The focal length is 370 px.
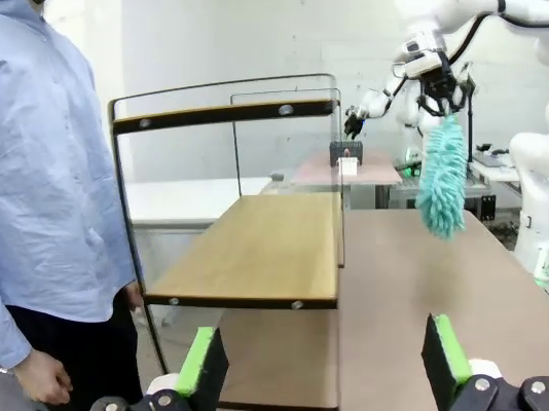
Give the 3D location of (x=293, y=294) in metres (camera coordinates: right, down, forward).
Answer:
(0.018, 0.085, 0.346)

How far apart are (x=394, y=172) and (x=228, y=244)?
5.688 feet

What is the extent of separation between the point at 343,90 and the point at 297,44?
0.62 m

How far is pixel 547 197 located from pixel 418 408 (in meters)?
0.73

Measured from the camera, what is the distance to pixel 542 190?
0.79 m

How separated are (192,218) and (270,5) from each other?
2.76 m

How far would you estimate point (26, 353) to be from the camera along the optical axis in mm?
434

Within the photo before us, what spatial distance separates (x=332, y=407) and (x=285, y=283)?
162 mm

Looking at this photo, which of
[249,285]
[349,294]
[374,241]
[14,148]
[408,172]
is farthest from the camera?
[408,172]

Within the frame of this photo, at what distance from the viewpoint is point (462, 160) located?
0.53 m

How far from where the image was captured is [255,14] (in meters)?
3.19

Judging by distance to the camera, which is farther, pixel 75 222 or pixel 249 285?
pixel 75 222

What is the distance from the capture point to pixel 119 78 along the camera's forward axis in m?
1.79

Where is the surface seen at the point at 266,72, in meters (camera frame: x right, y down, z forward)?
(-0.085, -1.255, 3.352)

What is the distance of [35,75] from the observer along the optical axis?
476 millimetres

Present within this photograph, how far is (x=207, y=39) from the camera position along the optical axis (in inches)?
114.28

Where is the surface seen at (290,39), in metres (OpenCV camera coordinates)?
(0.128, -1.556, 3.242)

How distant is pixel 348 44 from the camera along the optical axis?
319.5 cm

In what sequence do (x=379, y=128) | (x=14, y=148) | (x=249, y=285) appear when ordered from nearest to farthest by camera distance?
(x=249, y=285) → (x=14, y=148) → (x=379, y=128)

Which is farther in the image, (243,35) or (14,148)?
(243,35)

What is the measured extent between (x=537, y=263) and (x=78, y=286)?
105.8 cm

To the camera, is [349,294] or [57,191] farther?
[349,294]

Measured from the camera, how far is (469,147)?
2.21 m
